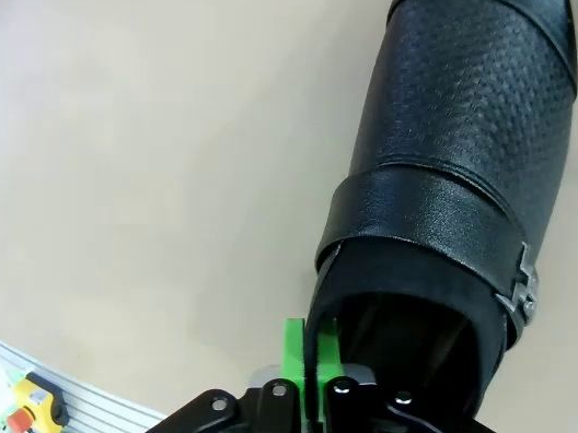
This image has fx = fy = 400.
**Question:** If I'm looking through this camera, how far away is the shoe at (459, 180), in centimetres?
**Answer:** Around 10.4 cm

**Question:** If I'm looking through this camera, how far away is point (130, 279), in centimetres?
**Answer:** Around 24.1 cm

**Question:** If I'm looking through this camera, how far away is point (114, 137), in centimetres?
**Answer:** Around 21.8 cm

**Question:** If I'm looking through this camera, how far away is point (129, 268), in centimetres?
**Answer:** Around 23.9 cm

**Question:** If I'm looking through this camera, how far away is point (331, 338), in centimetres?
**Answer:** Around 12.4 cm

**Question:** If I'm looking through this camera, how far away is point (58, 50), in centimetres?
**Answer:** Around 21.4 cm

